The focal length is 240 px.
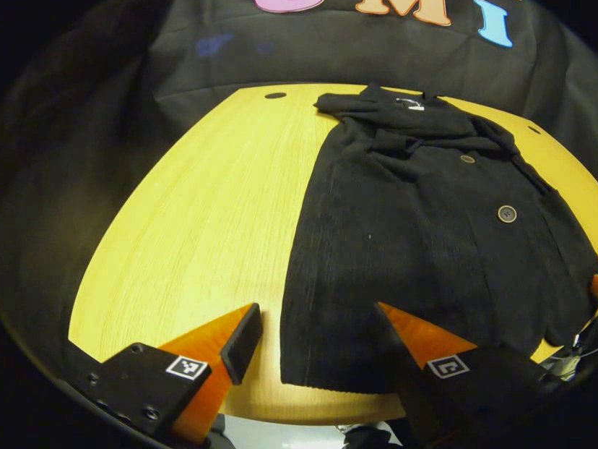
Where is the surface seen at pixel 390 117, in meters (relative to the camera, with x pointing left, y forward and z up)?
(-0.119, 0.255, 0.161)

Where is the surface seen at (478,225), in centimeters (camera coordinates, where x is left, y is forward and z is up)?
(-16.3, 16.2, -0.4)

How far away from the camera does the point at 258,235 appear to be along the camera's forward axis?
0.193 meters

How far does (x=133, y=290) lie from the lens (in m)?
0.156

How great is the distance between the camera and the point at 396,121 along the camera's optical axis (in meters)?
0.251

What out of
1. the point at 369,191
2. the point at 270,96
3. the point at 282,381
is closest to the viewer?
the point at 282,381

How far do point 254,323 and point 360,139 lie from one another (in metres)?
0.259

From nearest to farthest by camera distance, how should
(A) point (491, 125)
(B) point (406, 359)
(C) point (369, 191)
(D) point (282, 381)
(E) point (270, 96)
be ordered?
1. (B) point (406, 359)
2. (D) point (282, 381)
3. (C) point (369, 191)
4. (A) point (491, 125)
5. (E) point (270, 96)

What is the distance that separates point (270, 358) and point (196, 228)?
14.4cm

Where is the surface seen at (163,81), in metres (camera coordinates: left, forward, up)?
(0.531, 0.582, 0.598)

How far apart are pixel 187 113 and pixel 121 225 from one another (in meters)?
0.759

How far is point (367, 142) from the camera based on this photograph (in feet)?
0.858

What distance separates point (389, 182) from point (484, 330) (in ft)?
0.587

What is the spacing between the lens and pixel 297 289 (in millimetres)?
151

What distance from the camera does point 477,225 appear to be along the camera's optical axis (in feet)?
0.536

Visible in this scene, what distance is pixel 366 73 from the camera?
58.5cm

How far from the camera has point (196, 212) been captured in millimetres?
217

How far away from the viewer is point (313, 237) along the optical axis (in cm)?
17.7

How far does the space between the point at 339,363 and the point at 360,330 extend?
1.11 inches

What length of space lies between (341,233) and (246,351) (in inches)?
4.66

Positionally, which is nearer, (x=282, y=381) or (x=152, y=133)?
(x=282, y=381)

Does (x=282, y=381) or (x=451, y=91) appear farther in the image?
(x=451, y=91)

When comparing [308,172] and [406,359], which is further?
[308,172]
